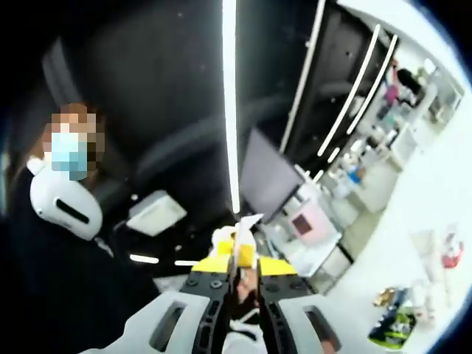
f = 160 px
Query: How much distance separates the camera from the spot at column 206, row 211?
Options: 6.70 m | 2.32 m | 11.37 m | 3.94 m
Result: 3.94 m
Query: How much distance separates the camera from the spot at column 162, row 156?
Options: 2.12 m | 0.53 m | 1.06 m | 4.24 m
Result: 2.12 m
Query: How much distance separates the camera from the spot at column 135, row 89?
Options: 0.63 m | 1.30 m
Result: 1.30 m
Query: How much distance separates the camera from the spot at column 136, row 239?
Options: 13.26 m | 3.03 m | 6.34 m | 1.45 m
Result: 3.03 m
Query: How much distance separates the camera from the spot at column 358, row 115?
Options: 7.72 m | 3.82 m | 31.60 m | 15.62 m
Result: 3.82 m
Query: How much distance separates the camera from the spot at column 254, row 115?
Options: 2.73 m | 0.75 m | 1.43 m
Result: 2.73 m
